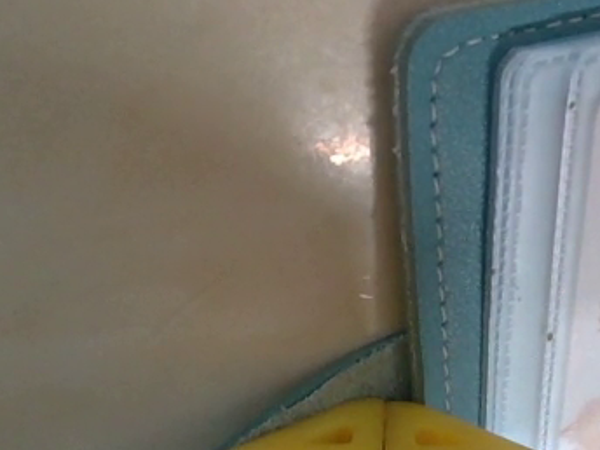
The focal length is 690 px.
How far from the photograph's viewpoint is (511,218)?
78 millimetres

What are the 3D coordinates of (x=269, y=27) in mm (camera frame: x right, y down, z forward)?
(-3, -19, 65)

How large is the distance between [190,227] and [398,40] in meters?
0.029

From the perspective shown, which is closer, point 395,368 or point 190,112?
point 190,112

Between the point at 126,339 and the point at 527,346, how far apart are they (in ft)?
0.162

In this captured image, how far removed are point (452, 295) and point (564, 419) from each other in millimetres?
31

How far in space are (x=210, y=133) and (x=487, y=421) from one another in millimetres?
55

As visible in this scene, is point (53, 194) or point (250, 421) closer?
point (53, 194)

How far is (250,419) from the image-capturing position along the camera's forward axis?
0.088 metres

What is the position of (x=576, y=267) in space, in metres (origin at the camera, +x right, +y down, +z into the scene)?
(0.035, 0.005, 0.083)

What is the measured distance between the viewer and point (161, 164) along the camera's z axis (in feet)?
0.224

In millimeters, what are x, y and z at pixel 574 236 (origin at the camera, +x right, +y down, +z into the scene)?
(33, 1, 81)

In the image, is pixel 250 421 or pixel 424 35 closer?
pixel 424 35

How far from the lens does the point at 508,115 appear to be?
0.232ft

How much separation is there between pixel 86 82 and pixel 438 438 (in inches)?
2.14

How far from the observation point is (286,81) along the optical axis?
0.224ft

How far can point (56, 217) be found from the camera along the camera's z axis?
0.067 m

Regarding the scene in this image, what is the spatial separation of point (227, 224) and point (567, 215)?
0.130ft

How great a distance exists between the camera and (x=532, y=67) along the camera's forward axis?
68 mm

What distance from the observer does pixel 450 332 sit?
8.5 cm

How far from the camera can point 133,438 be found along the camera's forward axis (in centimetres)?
8.3
